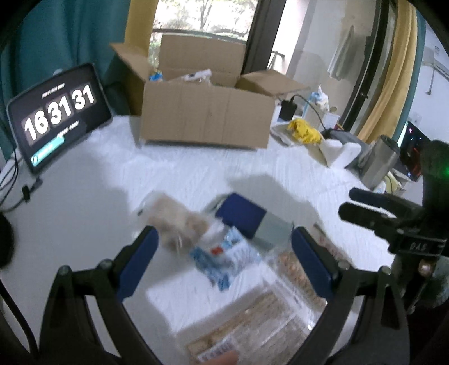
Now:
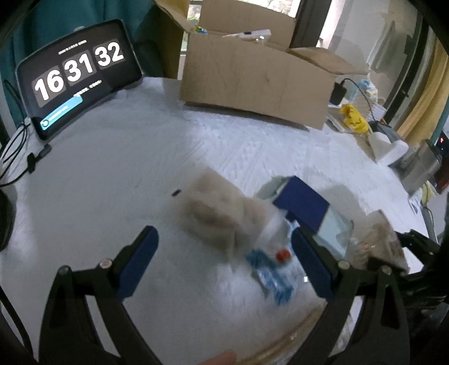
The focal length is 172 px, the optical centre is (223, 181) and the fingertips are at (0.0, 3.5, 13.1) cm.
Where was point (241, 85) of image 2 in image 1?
[189, 121]
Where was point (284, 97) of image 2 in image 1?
[227, 126]
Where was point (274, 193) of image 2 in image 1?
[215, 207]
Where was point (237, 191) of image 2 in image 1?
[183, 208]
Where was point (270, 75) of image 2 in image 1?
[212, 110]
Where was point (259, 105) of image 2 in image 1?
[206, 136]
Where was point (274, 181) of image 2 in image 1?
[216, 198]
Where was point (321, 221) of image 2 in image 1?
[258, 225]
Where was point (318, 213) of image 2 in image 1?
[255, 219]
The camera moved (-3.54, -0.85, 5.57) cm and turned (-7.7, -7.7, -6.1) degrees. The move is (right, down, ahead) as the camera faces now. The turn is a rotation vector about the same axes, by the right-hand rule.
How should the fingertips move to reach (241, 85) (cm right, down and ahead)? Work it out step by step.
Same point in image 1: (189, 121)
Lens distortion: too large to triangulate
Depth ~ 22.2 cm
Right of the camera ~ 2.6 cm
Down from the camera ~ -14.0 cm
Offset = (right, down, depth) - fingertips = (2.6, -14.0, 22.2) - (0.0, 3.5, 13.1) = (2.6, -17.5, 9.1) cm
Between the fingers? no
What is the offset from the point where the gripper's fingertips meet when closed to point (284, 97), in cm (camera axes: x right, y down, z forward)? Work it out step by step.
Same point in image 1: (227, 126)
Lens distortion: too large to triangulate
Depth ~ 23.9 cm
Right of the camera ~ 9.8 cm
Down from the camera ~ -13.4 cm
Offset = (right, down, depth) - fingertips = (9.8, -13.4, 23.9) - (0.0, 3.5, 13.1) = (9.8, -16.9, 10.8) cm
Between the fingers? no
